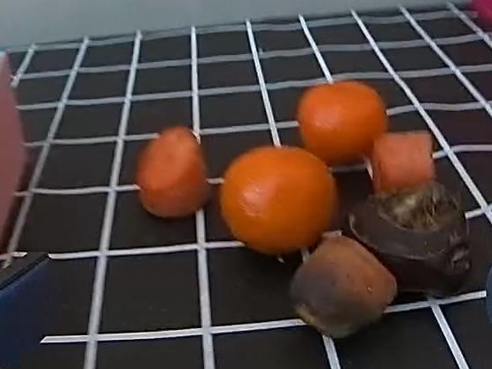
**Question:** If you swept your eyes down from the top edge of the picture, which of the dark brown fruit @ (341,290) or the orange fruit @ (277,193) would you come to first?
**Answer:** The orange fruit

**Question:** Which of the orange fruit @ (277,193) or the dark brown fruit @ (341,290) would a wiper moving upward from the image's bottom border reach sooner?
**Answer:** The dark brown fruit

